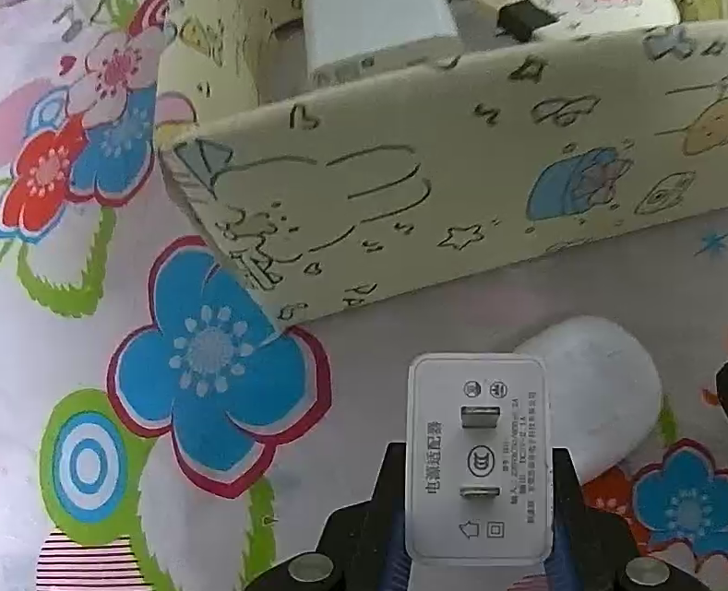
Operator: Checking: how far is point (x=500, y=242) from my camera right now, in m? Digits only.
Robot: 0.163
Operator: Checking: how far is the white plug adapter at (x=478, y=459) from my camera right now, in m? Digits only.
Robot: 0.094
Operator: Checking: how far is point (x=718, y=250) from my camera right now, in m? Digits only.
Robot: 0.177
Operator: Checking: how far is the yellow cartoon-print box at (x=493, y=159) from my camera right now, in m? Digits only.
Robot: 0.125
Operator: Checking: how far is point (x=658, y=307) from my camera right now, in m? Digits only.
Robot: 0.173
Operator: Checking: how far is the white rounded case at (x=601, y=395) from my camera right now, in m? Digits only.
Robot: 0.147
